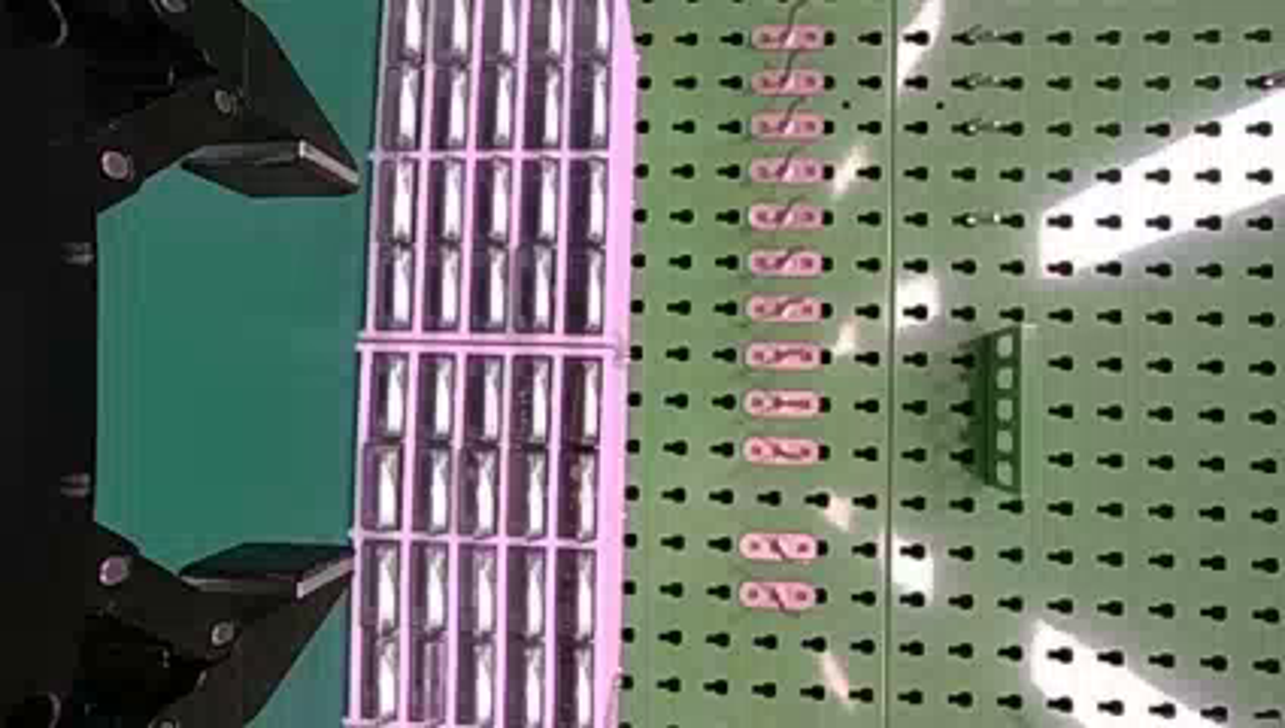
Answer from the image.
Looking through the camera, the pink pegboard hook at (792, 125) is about 0.698 m away.
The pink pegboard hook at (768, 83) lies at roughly 0.703 m from the camera.
